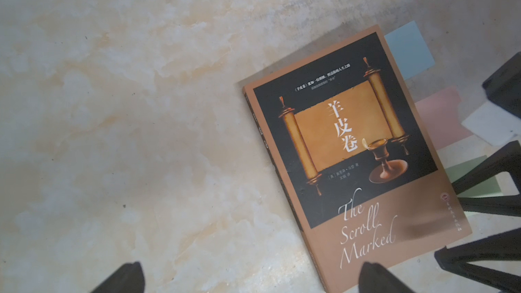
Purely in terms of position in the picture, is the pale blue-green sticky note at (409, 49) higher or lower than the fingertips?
higher

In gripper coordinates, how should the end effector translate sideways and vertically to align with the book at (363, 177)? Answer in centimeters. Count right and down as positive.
10.9, 3.7

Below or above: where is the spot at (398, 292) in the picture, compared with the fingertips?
below

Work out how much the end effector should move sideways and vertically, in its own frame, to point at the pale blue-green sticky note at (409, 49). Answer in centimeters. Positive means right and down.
19.2, -4.9

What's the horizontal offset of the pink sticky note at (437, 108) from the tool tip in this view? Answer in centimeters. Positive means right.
22.4

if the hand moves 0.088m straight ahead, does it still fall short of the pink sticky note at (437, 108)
yep

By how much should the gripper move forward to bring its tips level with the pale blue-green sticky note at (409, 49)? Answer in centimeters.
21.3

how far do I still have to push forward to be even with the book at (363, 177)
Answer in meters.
0.105

